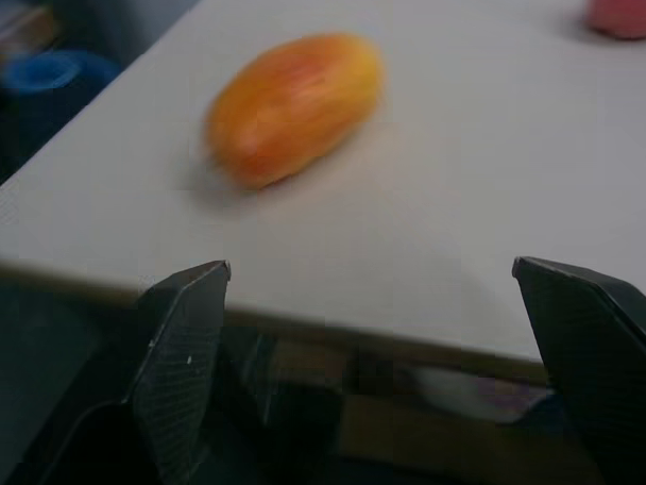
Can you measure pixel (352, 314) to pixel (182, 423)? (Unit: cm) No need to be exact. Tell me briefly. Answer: Close to 10 centimetres.
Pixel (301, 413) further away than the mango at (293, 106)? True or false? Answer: True
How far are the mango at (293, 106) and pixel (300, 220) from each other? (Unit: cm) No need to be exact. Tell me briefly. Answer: About 5 centimetres, straight-line.
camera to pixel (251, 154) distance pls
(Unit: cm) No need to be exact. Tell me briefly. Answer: The camera is 18 centimetres from pixel (251, 154).
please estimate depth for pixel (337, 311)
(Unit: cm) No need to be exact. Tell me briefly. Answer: 16 centimetres, roughly.
